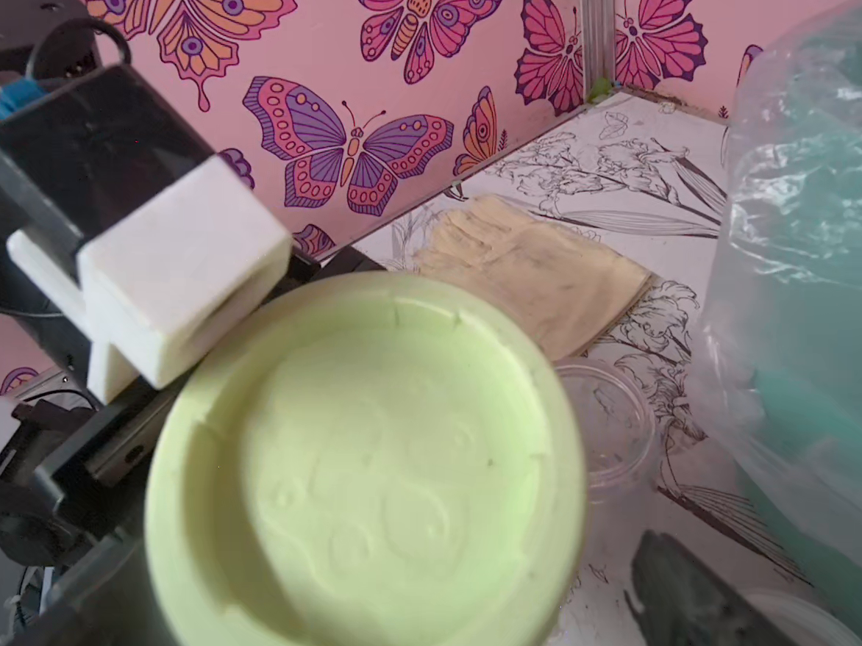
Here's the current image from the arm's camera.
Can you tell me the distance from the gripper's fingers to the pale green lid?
approx. 2.3 cm
